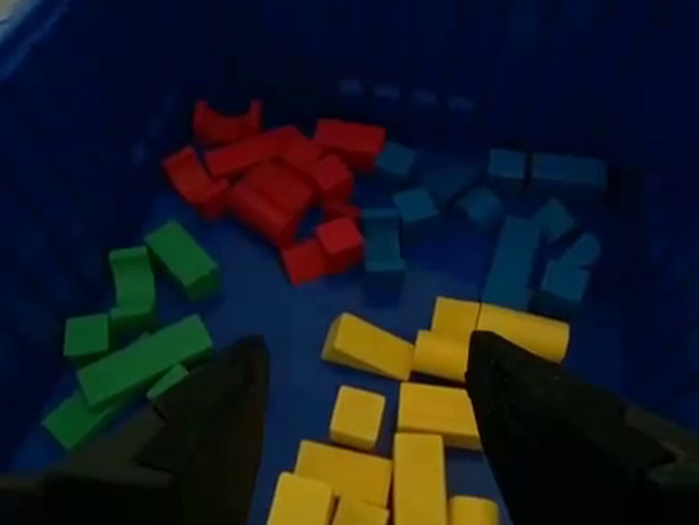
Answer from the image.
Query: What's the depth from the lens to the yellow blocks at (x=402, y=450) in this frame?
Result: 0.340 m
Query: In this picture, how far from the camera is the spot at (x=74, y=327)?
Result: 0.388 m
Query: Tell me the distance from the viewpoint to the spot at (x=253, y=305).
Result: 0.428 m
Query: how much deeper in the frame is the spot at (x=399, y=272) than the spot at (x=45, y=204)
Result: 0.071 m
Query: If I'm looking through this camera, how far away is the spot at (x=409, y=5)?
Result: 0.402 m
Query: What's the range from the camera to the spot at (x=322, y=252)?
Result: 0.433 m
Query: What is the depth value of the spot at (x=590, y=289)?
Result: 0.420 m
